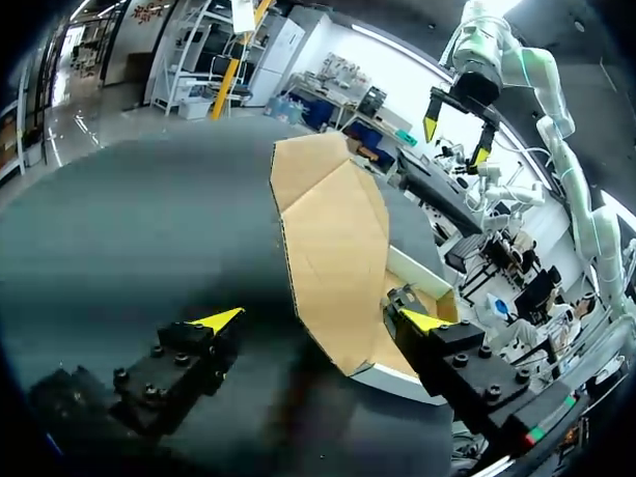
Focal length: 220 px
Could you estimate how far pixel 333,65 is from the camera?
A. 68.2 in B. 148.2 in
B
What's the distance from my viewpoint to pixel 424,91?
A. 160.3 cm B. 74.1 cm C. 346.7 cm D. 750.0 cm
C
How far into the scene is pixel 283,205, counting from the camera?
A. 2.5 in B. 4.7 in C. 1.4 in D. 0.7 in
B
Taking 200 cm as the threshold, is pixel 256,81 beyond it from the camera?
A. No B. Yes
B
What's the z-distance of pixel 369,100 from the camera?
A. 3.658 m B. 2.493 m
A
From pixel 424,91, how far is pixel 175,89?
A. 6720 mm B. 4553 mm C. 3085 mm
B
